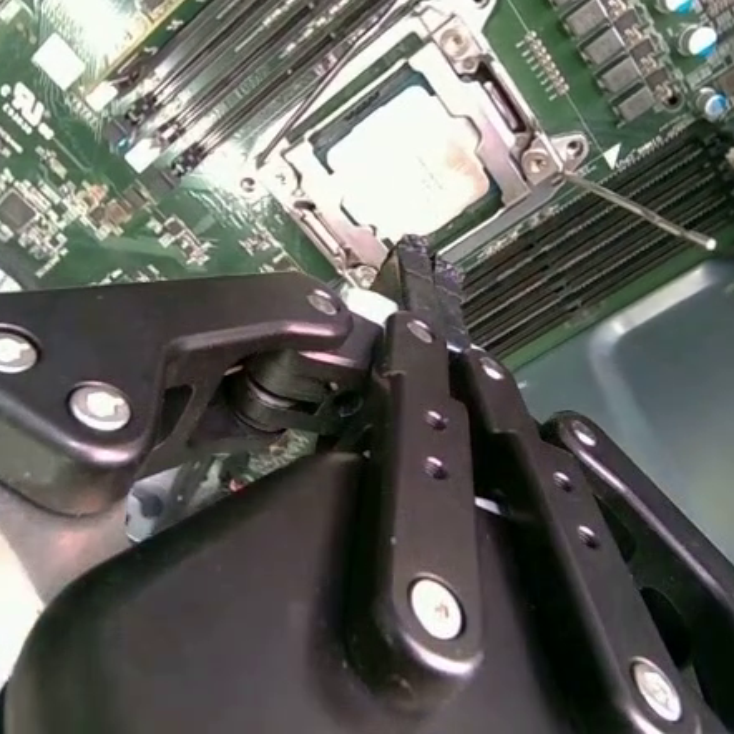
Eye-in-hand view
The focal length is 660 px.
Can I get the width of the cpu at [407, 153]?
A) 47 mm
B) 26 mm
A)
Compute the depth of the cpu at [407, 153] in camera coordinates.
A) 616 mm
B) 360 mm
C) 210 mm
C)
